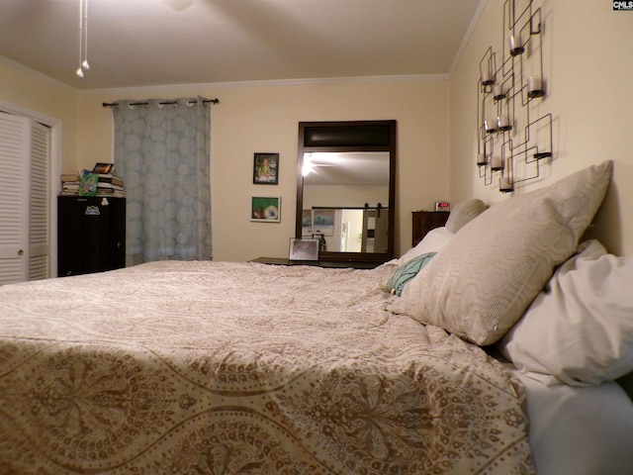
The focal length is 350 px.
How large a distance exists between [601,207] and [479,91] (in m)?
1.71

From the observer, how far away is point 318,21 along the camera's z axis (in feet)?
8.52

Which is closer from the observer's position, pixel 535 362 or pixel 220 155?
pixel 535 362

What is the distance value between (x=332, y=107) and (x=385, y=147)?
0.68 metres

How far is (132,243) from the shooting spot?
3781mm

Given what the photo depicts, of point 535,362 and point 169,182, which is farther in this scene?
point 169,182

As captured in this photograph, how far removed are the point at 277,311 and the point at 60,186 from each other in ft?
12.4

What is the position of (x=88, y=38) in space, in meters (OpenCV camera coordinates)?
(-1.84, -1.60, 2.85)

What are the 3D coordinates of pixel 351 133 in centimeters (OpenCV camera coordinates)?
(36, -106, 359)

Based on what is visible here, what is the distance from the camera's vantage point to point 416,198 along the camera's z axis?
3.53 metres

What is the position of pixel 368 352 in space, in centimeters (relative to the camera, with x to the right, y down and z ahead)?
(12, 26, 80)

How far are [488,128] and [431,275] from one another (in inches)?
53.5

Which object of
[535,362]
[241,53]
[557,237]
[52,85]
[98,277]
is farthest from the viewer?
[52,85]

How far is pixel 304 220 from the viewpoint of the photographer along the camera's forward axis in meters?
3.65

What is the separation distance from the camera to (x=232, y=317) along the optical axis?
1133 mm

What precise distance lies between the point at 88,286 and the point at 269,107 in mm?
2706

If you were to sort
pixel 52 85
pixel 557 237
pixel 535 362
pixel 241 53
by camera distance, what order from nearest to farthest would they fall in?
pixel 535 362 → pixel 557 237 → pixel 241 53 → pixel 52 85

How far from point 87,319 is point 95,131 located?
12.3 ft

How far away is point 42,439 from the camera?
0.79 meters

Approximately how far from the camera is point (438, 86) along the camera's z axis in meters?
3.47

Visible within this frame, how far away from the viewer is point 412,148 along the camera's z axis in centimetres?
353

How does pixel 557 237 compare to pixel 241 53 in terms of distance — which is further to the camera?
pixel 241 53

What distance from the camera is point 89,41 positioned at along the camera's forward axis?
2893mm
